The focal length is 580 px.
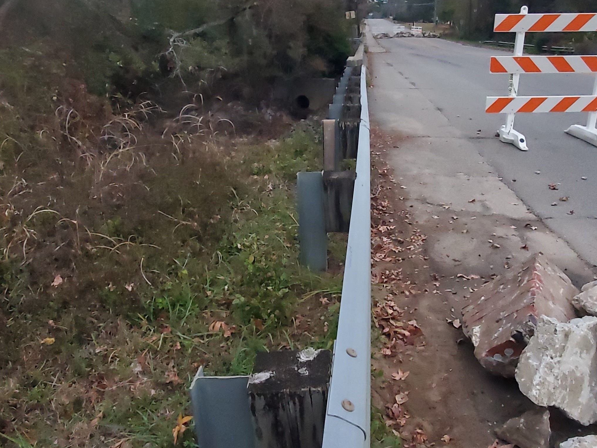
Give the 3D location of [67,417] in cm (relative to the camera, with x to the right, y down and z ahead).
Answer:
(-125, 104, 330)

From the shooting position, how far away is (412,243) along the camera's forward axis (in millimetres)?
4669

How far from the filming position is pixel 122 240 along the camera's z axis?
4761mm

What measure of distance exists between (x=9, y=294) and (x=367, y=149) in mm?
2751

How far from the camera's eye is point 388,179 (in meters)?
6.43

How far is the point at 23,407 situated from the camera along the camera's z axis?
3.38 m

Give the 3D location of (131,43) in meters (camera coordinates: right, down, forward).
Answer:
(-3.22, -3.53, 11.39)

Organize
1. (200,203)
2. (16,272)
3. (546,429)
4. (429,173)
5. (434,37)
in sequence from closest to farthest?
1. (546,429)
2. (16,272)
3. (200,203)
4. (429,173)
5. (434,37)

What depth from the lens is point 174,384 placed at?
11.1ft

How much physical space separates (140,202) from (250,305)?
1981mm

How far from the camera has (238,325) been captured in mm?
3680

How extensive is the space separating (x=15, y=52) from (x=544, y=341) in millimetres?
9033

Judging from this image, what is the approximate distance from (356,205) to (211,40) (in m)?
11.6

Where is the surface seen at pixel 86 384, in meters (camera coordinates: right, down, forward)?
(-1.22, 0.92, 3.50)

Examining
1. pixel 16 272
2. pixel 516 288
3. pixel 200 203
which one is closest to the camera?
pixel 516 288

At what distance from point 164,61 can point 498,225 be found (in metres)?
8.98

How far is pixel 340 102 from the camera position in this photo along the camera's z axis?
23.3ft

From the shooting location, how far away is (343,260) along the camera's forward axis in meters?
4.27

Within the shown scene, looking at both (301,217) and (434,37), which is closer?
(301,217)

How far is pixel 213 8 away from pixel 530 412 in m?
12.8

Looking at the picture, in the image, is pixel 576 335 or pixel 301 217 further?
pixel 301 217

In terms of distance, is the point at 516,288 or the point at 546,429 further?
the point at 516,288

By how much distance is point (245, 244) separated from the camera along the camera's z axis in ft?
15.3
